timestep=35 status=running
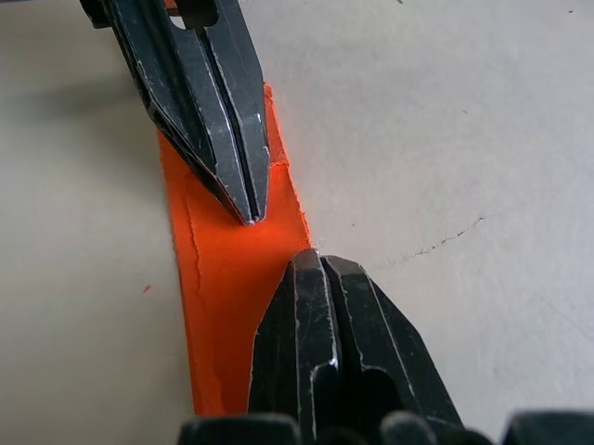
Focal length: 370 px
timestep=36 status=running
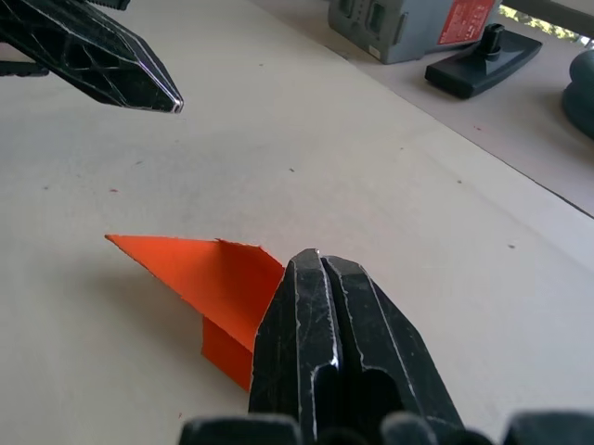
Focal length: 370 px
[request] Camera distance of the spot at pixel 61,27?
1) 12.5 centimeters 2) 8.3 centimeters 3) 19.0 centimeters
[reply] 1
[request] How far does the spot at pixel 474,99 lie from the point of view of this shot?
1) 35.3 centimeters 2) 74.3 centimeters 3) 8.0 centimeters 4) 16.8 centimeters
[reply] 1
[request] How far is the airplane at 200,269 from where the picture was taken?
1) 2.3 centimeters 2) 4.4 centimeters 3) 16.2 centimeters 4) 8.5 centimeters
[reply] 3
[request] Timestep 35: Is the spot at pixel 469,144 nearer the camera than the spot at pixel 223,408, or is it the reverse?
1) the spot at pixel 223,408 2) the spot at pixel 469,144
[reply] 1
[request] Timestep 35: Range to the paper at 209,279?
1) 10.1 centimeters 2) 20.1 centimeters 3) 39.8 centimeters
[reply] 1
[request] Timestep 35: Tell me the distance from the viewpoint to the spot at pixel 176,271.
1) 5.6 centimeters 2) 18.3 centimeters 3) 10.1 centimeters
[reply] 3
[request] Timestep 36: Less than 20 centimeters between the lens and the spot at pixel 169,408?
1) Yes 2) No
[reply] 1
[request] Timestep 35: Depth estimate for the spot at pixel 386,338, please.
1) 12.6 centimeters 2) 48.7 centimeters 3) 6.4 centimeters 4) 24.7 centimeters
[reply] 3
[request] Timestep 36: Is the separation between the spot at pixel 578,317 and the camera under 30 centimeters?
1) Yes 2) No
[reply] 1
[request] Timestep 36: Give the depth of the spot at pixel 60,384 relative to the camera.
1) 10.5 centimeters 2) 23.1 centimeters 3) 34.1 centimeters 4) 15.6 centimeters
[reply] 4
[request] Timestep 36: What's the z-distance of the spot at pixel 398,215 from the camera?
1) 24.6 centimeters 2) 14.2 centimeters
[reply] 1
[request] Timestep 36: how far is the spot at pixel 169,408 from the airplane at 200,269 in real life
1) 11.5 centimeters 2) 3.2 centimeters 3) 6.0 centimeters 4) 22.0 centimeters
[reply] 3
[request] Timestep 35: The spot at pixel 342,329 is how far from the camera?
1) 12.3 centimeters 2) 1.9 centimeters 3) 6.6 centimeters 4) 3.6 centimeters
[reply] 3
